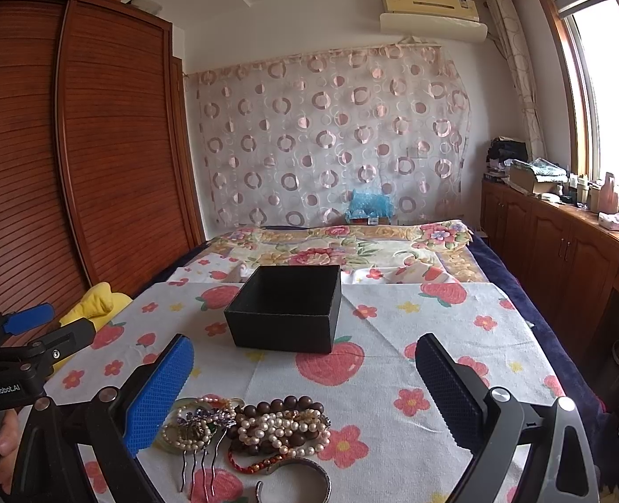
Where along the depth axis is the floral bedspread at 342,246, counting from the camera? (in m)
I'd estimate 1.35 meters.
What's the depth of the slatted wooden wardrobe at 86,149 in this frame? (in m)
Its depth is about 0.70 meters.
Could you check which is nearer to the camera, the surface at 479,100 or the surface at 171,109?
The surface at 171,109, it seems.
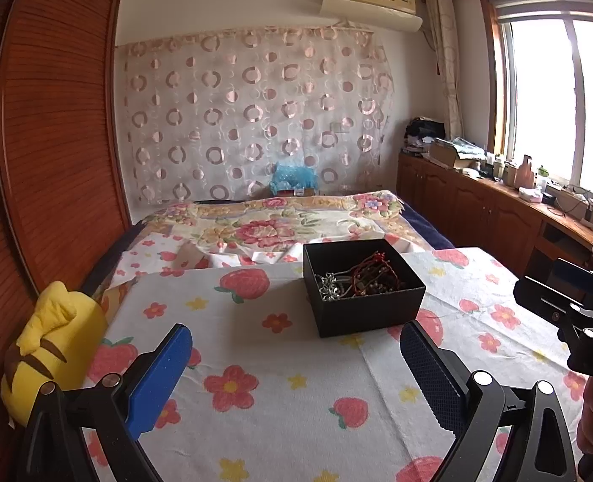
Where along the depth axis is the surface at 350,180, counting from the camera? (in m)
I'd estimate 2.17 meters.
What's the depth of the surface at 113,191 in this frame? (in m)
Its depth is about 1.02 meters.
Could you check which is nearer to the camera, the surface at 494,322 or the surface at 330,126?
The surface at 494,322, it seems.
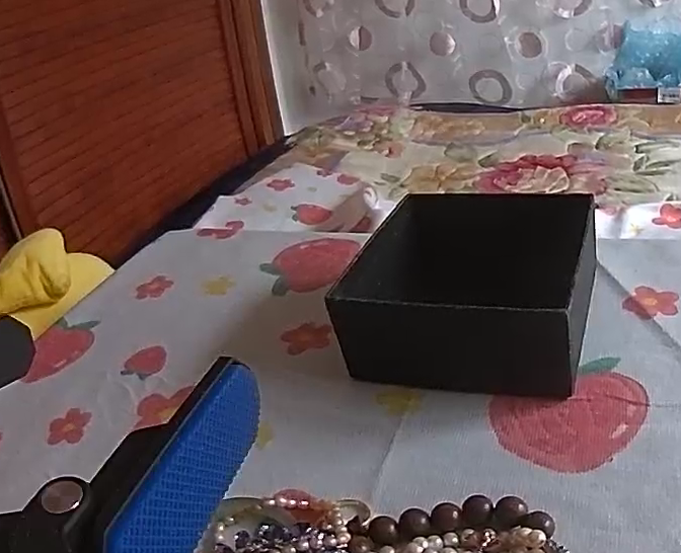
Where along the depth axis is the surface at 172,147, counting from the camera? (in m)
I'd estimate 1.29 meters.
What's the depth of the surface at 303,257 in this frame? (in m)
Its depth is about 0.50 meters.
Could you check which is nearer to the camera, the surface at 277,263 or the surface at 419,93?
The surface at 277,263, it seems.
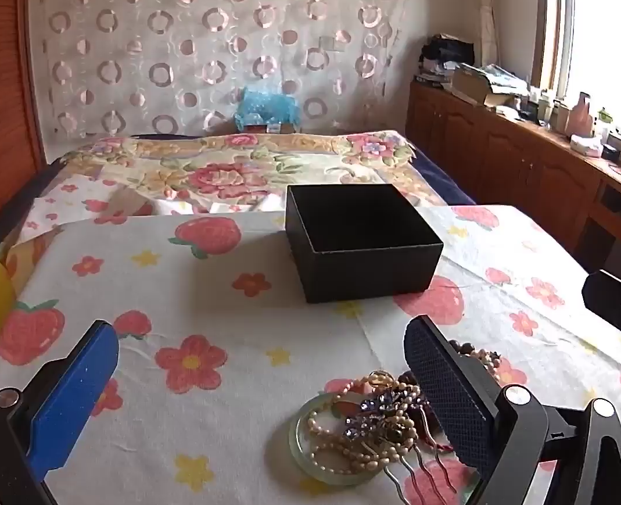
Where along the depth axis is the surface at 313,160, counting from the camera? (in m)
I'd estimate 1.33 meters.
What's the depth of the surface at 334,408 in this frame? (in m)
Its depth is about 0.24 meters.
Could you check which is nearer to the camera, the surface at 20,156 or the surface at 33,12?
The surface at 20,156, it seems.
